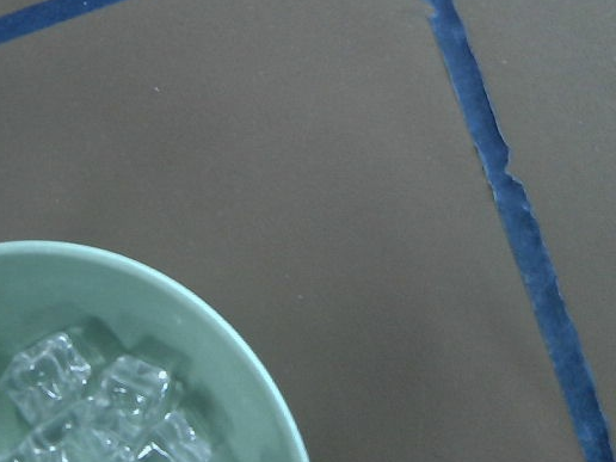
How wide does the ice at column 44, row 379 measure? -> Approximately 0.026 m.
